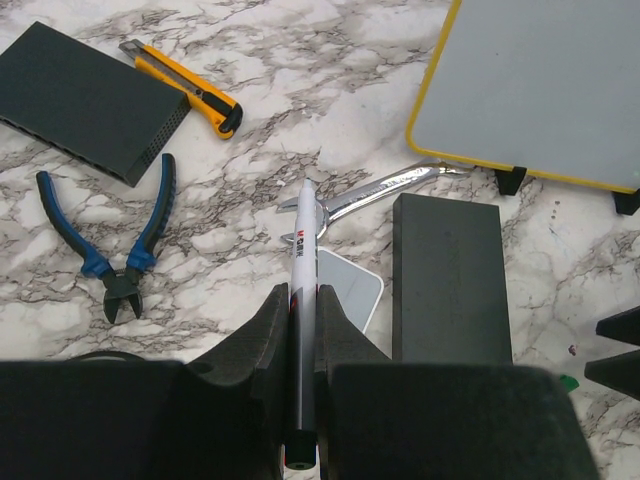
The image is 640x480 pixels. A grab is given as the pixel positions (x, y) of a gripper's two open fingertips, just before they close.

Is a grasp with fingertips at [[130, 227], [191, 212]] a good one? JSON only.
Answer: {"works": true}

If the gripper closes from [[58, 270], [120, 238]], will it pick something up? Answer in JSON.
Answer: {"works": true}

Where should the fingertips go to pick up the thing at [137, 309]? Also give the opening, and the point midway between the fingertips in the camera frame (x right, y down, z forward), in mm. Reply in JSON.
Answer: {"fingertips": [[70, 280], [112, 245]], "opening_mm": 42, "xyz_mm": [-192, 15, 323]}

